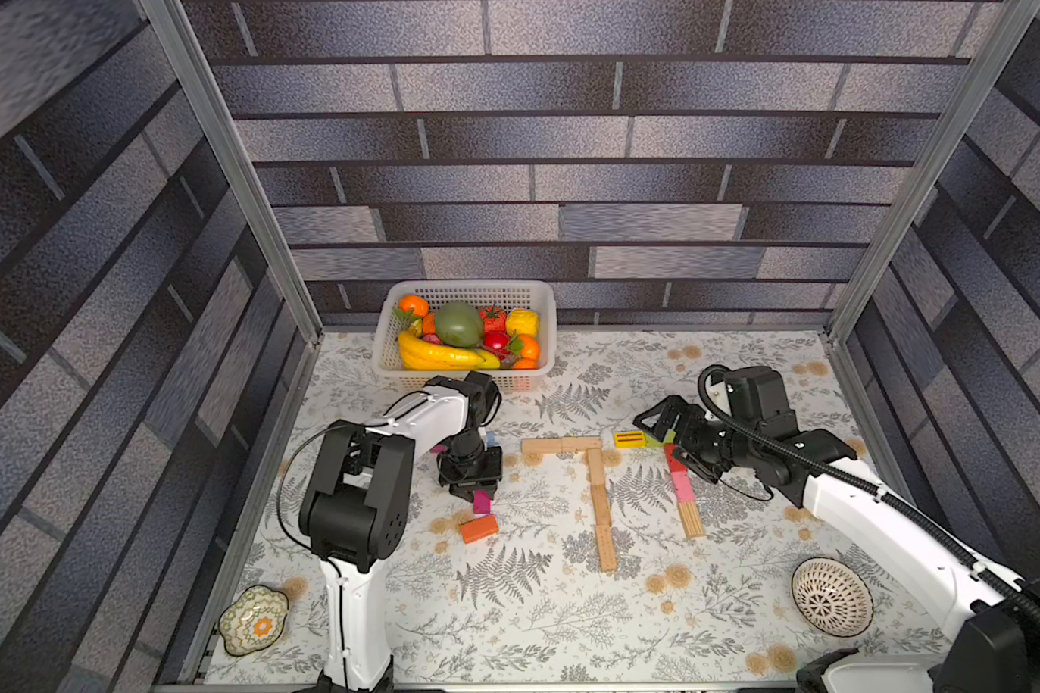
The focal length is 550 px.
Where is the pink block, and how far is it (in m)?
(684, 491), 0.974 m
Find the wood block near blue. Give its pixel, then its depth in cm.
(595, 458), 101.7 cm
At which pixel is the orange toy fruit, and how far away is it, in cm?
(416, 304), 115.1 cm
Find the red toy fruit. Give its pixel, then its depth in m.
(497, 321), 1.166 m
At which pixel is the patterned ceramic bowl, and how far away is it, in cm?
(257, 617), 83.9 cm
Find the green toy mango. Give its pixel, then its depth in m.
(459, 325), 1.103 m
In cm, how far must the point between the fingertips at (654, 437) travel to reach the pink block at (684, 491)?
19.6
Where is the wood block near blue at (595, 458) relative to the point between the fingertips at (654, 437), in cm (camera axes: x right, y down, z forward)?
-7.4, 5.9, 18.4
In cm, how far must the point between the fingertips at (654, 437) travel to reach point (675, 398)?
10.8
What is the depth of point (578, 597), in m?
0.865
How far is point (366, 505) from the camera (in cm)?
54.6
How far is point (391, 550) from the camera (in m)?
0.575
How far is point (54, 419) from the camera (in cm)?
61.6
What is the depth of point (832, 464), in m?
0.568
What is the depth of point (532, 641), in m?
0.823
